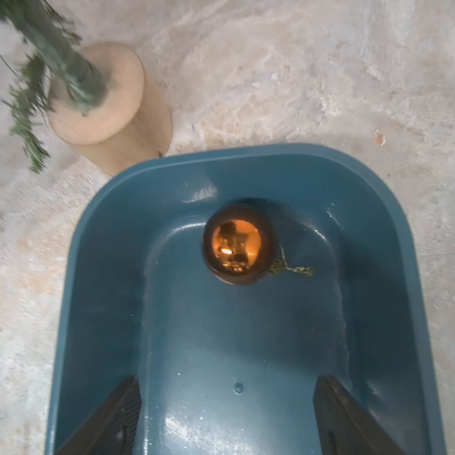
[request] In the real world, how wide is the shiny copper-bronze ball ornament at [239, 236] in cm? Digits only.
[reply] 4.7
[request] If I'm looking through this camera, how far away is the shiny copper-bronze ball ornament at [239, 236] in cm? Digits only.
[reply] 15.7
